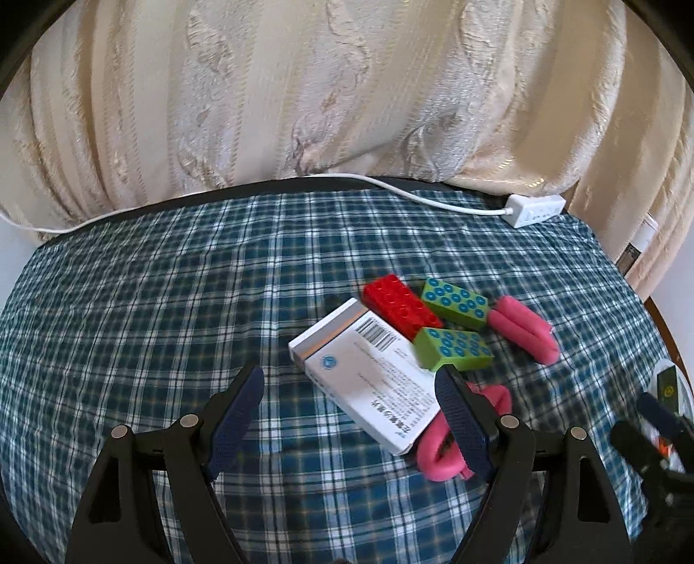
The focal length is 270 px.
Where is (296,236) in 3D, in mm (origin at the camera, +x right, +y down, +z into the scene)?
(-54, -61, 274)

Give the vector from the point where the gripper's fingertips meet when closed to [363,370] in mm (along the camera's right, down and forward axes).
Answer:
(10, 12, 33)

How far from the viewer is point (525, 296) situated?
0.242 m

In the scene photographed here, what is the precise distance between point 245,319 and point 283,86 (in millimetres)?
277

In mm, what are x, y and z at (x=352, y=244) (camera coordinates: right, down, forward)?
(5, -53, 274)

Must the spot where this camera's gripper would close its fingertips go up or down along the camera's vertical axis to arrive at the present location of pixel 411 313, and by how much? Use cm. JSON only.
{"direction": "up", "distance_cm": 2.1}

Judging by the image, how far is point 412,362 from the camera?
0.169 meters

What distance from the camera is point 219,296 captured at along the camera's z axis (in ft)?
0.716

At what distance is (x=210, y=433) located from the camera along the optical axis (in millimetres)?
64

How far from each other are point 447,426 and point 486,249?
224 millimetres

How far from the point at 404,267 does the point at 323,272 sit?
0.257 ft

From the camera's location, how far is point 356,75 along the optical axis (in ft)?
0.806

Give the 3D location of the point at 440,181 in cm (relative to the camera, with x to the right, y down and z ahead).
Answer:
(14.1, -17.4, 36.9)

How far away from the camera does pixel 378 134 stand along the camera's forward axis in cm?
29.7

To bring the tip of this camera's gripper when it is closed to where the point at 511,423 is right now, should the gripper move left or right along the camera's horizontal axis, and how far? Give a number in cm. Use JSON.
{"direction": "right", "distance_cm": 5.3}

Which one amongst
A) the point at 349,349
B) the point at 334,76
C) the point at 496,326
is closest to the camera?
the point at 349,349

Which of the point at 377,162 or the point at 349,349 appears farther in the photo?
the point at 377,162

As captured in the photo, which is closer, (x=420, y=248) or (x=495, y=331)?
(x=495, y=331)

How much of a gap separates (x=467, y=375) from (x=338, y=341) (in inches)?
4.05

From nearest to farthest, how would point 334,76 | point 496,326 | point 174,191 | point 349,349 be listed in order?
1. point 349,349
2. point 496,326
3. point 334,76
4. point 174,191

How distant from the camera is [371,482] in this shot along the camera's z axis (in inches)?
5.20

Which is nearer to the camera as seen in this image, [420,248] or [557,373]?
[557,373]

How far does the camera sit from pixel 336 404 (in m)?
0.166

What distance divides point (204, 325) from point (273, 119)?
26.2 cm

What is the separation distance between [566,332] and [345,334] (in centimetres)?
23.4

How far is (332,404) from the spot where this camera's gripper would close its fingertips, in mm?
52

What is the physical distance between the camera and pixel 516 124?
307 millimetres
